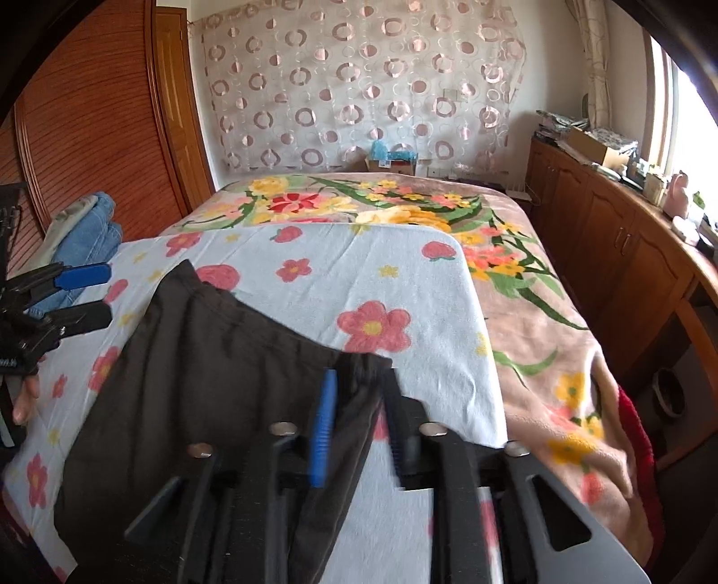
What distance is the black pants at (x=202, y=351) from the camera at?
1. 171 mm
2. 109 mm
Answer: 1
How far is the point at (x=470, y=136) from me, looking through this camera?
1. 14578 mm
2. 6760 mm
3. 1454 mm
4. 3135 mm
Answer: 3
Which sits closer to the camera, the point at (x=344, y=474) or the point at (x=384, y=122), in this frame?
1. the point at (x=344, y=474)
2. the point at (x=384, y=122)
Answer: 1
